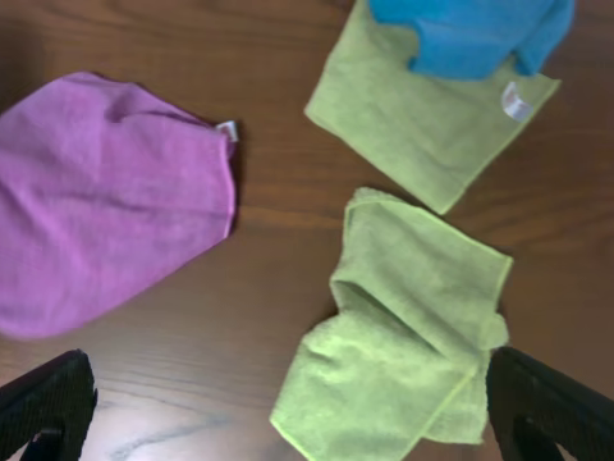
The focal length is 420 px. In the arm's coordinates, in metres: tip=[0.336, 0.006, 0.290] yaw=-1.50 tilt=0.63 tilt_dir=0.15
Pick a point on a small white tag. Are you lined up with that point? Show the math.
Small white tag: at (516, 108)
Spot straight below the gripper: (303, 330)
Error right in the image ≈ 0.210 m
Error up in the image ≈ 0.214 m
Image right, in the arm's axes = (cos(yaw), sin(yaw)) = (cos(-1.50), sin(-1.50)) = (0.071, -0.997)
Image up, in the arm's axes = (-sin(yaw), cos(yaw)) = (0.997, 0.071)
Move = error right * image right + error up * image up = 0.210 * (0.071, -0.997) + 0.214 * (0.997, 0.071) = (0.228, -0.194) m
Goal = tip + move = (0.336, 0.006) + (0.228, -0.194) = (0.564, -0.188) m
Distance to move = sqrt(0.228^2 + (-0.194)^2) = 0.299 m
Lined up (within 0.02 m)? 0.299 >= 0.02, so no
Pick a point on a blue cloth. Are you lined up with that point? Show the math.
Blue cloth: at (471, 31)
Spot straight below the gripper: (303, 330)
Error right in the image ≈ 0.154 m
Error up in the image ≈ 0.267 m
Image right, in the arm's axes = (cos(yaw), sin(yaw)) = (cos(-1.50), sin(-1.50)) = (0.071, -0.997)
Image up, in the arm's axes = (-sin(yaw), cos(yaw)) = (0.997, 0.071)
Move = error right * image right + error up * image up = 0.154 * (0.071, -0.997) + 0.267 * (0.997, 0.071) = (0.277, -0.135) m
Goal = tip + move = (0.336, 0.006) + (0.277, -0.135) = (0.613, -0.129) m
Distance to move = sqrt(0.277^2 + (-0.135)^2) = 0.308 m
Lined up (within 0.02 m)? 0.308 >= 0.02, so no
